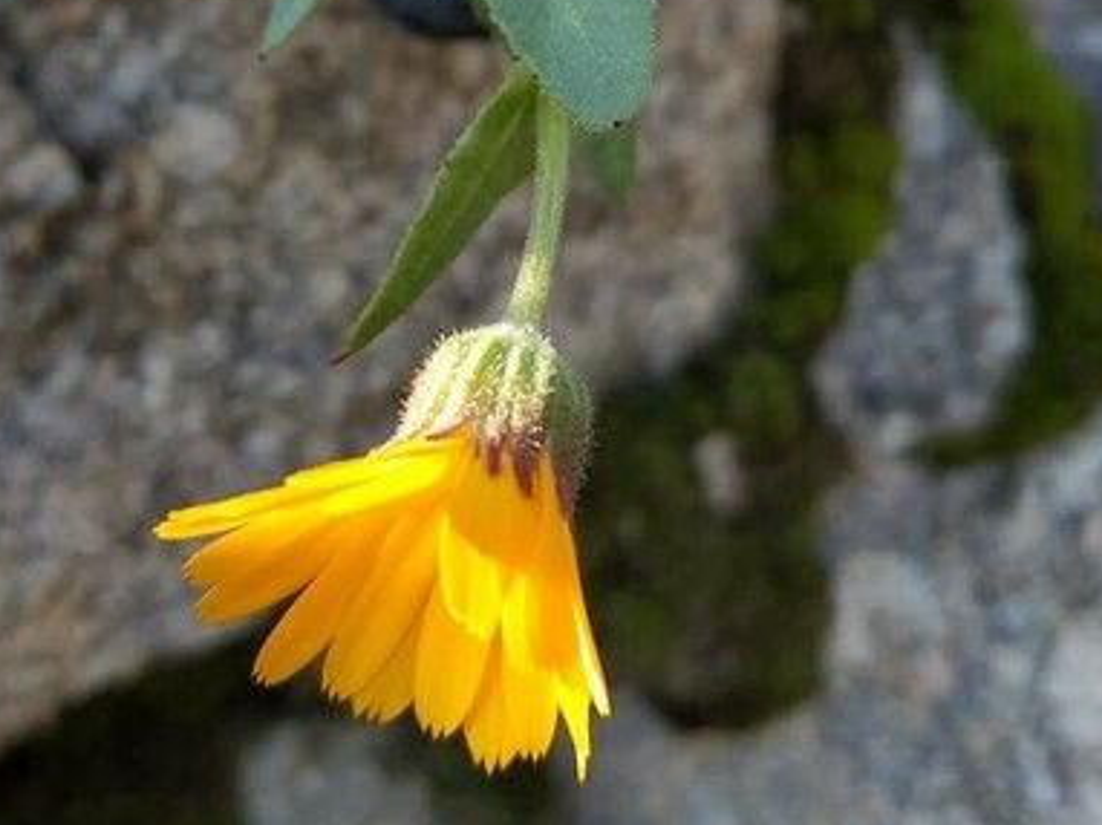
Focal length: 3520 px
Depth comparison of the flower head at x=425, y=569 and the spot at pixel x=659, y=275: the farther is the spot at pixel x=659, y=275.
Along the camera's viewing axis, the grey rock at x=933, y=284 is 48 centimeters out.
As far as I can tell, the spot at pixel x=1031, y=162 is 49 centimeters from the camera.
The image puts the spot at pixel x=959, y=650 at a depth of 46 centimeters.
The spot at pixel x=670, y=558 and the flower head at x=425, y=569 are 14 centimeters apart.
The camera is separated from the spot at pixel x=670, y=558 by 45 centimeters.
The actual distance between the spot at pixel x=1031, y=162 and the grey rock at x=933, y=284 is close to 2 centimeters.
